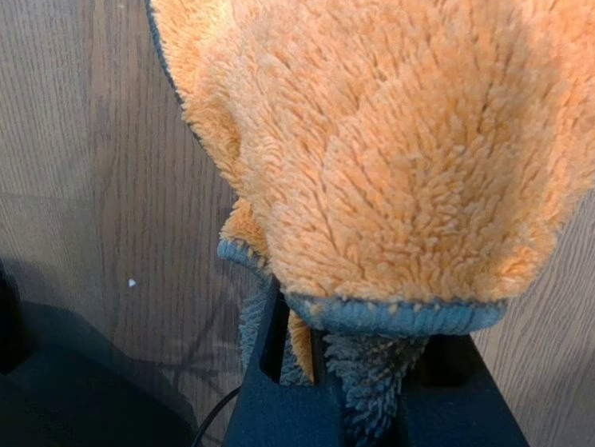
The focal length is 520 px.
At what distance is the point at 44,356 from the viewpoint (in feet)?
1.519

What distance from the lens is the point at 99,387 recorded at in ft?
1.519

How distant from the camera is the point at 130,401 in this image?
0.484 m

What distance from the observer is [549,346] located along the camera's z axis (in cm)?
51.0

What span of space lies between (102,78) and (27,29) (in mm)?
68

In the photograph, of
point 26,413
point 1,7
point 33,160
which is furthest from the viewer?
point 33,160

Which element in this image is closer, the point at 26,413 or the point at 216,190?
the point at 26,413

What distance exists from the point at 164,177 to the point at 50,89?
11.7 cm

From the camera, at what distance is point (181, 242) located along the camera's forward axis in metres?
0.485

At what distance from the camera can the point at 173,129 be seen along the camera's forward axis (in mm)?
445

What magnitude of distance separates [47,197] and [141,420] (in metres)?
0.225

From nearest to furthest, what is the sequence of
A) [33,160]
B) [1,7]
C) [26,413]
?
[26,413] → [1,7] → [33,160]

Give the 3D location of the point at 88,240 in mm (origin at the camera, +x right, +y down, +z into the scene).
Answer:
(-201, 16, 490)

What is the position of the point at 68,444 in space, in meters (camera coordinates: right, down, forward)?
(-0.162, 0.155, 0.354)

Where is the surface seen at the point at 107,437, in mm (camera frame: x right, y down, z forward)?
(-159, 178, 419)

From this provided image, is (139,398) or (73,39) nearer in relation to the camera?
(73,39)

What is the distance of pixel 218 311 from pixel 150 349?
8.9 cm

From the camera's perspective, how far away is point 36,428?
0.339 m

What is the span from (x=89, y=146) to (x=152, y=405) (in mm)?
260

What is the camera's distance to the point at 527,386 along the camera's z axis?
1.743 feet

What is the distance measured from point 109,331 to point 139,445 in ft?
0.426

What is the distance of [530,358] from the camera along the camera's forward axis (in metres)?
0.516

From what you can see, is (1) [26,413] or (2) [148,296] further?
(2) [148,296]
